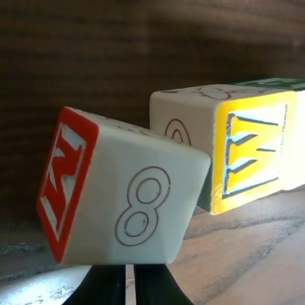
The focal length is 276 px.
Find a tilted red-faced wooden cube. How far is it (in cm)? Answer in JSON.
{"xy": [110, 199], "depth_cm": 5.6}
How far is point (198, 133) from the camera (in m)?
0.069
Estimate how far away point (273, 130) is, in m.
0.073
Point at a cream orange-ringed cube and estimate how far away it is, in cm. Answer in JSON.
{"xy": [183, 127], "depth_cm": 7.3}
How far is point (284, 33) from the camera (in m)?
0.108
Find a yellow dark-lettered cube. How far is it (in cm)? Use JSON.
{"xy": [251, 152], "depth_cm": 7.1}
